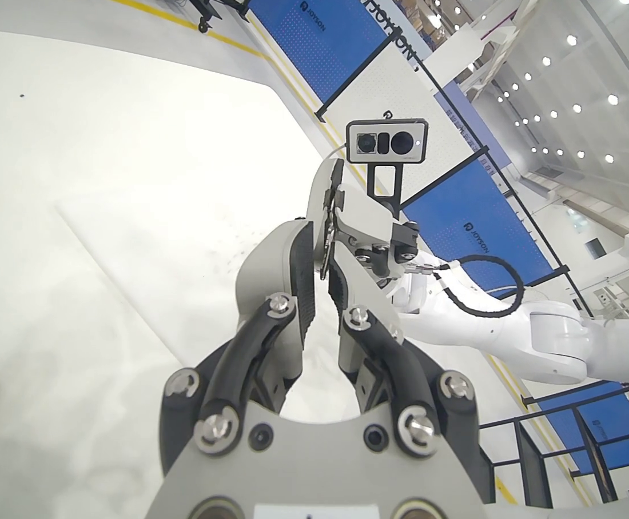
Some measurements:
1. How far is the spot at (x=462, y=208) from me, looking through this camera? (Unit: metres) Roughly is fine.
That's 2.87 metres.
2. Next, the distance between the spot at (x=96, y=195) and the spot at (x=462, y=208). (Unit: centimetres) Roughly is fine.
roughly 322 centimetres
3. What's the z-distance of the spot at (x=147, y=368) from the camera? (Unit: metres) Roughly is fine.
The camera is 0.23 metres from the spot at (x=147, y=368).
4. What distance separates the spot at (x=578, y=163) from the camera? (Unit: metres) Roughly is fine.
Roughly 5.28 metres from the viewpoint.
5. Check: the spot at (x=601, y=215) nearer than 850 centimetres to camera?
Yep.
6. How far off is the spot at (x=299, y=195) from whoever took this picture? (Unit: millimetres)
548 millimetres or so.
